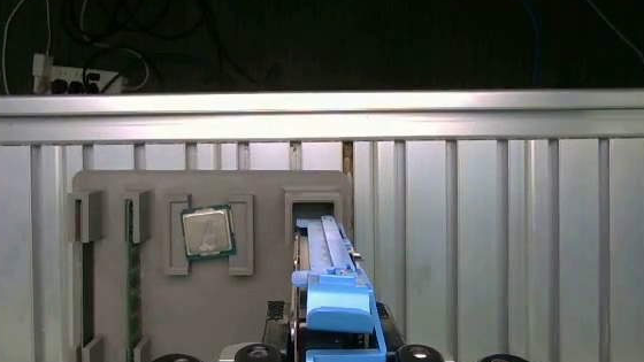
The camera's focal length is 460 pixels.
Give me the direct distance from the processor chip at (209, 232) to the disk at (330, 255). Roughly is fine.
17 centimeters

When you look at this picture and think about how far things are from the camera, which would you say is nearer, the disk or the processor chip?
The disk

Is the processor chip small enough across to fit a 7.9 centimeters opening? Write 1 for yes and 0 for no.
1

